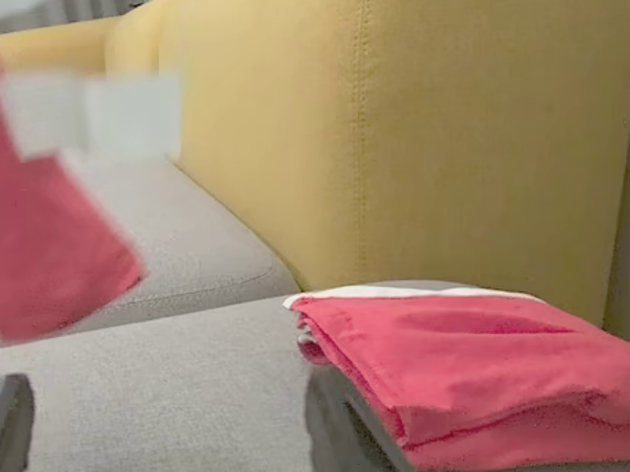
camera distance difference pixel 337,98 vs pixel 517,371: 14.1 inches.
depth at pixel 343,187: 27.5 inches.
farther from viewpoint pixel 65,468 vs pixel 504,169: Pixel 504,169.
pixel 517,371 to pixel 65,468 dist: 8.4 inches.
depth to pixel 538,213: 28.9 inches.
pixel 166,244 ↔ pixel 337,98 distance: 9.2 inches.
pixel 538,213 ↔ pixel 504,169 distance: 2.5 inches.
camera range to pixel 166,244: 29.4 inches.
